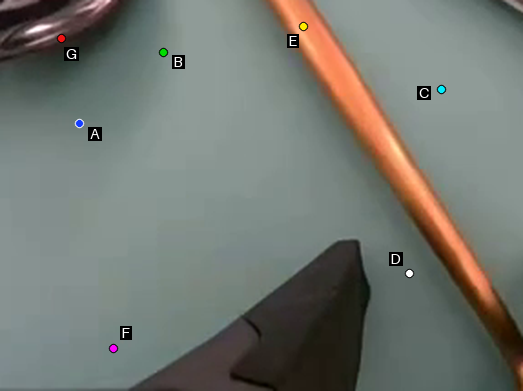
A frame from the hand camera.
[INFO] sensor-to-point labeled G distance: 0.119 m.
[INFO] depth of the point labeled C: 0.113 m.
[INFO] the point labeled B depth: 0.121 m.
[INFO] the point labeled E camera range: 0.114 m.
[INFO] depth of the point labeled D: 0.106 m.
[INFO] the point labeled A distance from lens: 0.119 m.
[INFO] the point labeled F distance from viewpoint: 0.110 m.
